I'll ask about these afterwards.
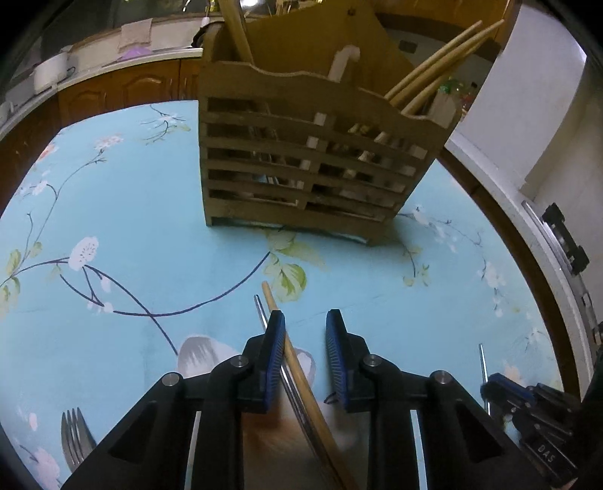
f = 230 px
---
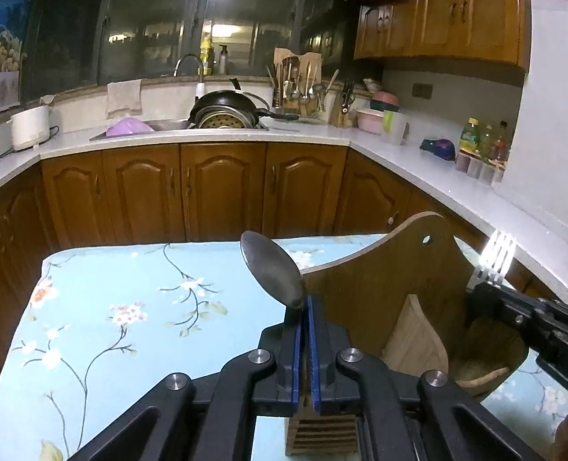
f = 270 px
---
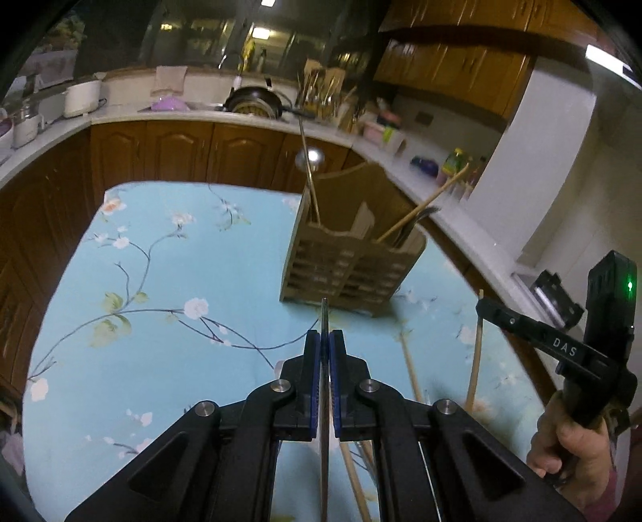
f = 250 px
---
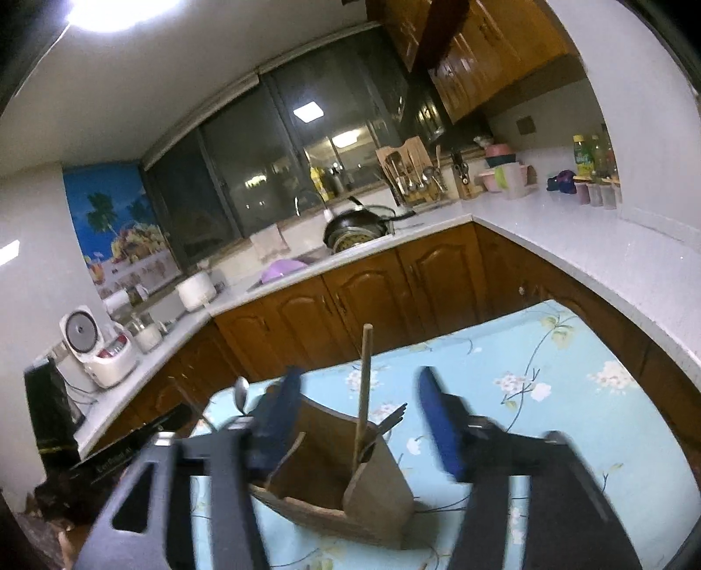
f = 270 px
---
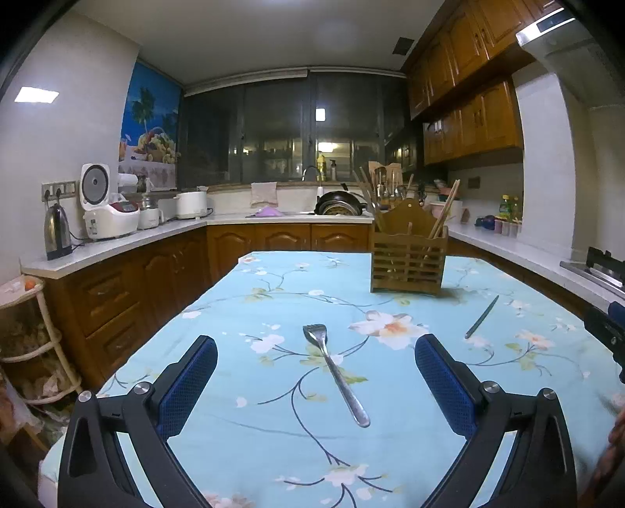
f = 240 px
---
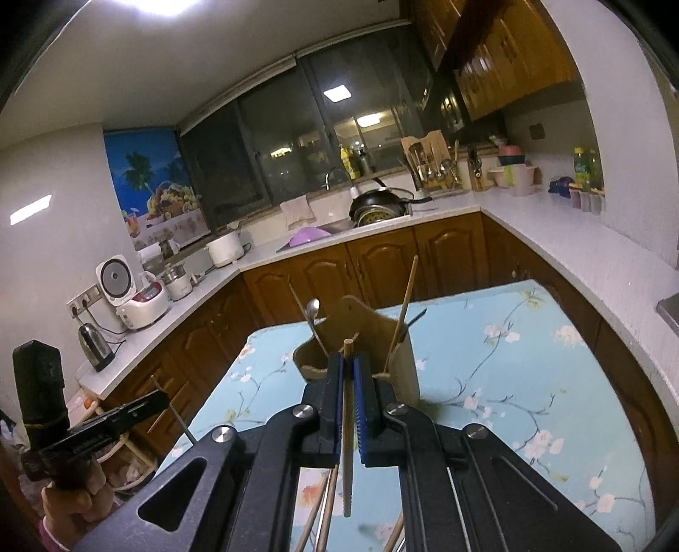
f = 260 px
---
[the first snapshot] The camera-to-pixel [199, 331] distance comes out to 13.2 cm.
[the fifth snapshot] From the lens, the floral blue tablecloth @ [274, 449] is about 17.0 cm away.
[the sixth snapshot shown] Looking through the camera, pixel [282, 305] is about 150.7 cm away.
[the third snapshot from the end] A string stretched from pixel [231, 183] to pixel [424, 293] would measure 154.0 cm.
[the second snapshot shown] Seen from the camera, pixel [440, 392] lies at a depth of 5.9 cm.
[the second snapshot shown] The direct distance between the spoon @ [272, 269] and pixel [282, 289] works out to 0.9 cm.
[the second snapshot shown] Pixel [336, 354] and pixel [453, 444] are 4.7 cm apart.
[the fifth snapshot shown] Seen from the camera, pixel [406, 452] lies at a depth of 15.6 cm.
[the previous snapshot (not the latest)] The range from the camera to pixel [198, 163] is 208.8 cm.
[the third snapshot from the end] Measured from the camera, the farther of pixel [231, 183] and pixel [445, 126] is pixel [231, 183].
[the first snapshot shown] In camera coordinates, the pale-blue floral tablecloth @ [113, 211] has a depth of 16.8 cm.
